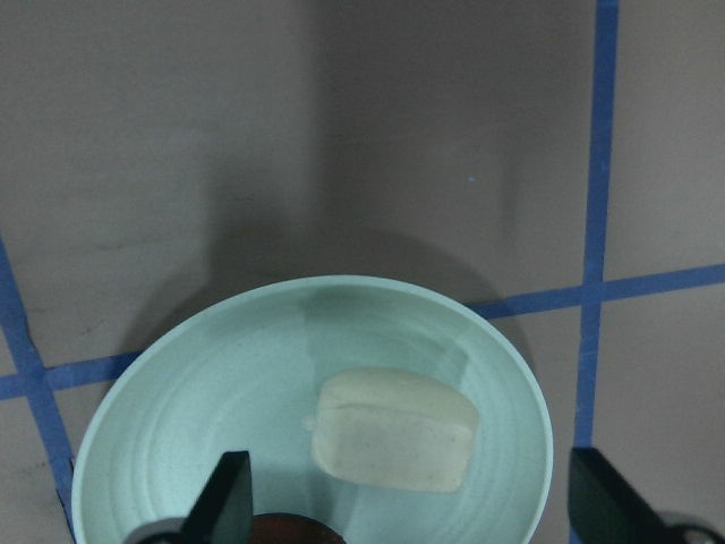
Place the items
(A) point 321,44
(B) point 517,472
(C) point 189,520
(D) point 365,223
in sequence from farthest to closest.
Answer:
1. (B) point 517,472
2. (D) point 365,223
3. (A) point 321,44
4. (C) point 189,520

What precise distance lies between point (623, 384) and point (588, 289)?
0.059 m

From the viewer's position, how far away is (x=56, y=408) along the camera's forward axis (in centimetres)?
21.4

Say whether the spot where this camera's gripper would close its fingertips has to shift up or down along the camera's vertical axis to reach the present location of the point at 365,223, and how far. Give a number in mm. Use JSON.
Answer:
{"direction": "up", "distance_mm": 78}

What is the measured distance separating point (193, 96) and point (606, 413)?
24.1 cm

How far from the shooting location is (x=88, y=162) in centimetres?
18.9

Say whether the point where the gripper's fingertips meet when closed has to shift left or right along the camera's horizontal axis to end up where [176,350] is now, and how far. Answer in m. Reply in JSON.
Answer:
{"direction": "left", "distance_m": 0.083}

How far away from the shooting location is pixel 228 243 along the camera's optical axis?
0.206m

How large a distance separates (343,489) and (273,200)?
0.460ft

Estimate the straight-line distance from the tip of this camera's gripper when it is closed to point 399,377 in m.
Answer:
0.062

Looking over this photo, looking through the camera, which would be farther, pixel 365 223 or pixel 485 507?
pixel 485 507

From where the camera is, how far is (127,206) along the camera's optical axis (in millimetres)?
196

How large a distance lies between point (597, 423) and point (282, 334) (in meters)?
0.168

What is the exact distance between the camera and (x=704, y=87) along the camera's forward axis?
0.222 m

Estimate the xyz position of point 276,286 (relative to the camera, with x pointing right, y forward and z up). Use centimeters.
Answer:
(-3.2, 18.7, -0.5)

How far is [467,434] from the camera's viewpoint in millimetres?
198

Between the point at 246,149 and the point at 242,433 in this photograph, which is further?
the point at 242,433

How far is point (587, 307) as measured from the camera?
9.63 inches

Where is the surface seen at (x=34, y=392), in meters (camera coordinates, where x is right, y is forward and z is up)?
(-0.134, 0.211, -0.049)

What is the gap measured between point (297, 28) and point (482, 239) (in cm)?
11.1

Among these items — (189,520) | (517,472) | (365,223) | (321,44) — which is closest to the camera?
(189,520)

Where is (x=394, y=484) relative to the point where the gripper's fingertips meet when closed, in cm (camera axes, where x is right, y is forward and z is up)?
(-0.1, 3.9, -2.3)

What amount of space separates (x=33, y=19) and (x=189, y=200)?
0.076 meters

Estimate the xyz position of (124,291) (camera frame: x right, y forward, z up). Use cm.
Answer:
(-9.5, 20.5, -0.8)

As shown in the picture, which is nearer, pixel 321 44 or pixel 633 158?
pixel 321 44

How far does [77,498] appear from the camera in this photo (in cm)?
19.7

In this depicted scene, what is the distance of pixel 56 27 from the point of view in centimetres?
17.5
